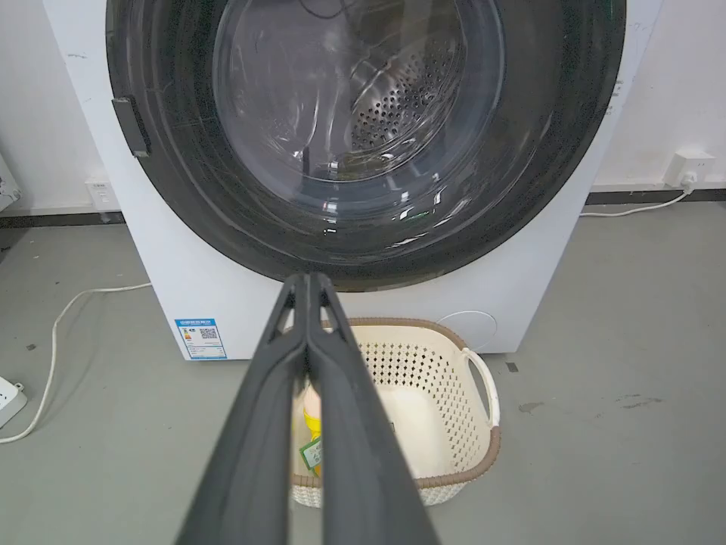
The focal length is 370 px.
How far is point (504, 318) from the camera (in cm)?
60.7
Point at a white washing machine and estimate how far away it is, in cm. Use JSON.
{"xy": [359, 141], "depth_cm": 46.2}
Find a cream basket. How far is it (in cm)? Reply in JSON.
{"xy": [420, 358], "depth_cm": 59.6}
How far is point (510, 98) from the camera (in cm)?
37.5
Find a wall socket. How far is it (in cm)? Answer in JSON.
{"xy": [692, 161], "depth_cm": 95.2}
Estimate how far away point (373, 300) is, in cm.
56.9
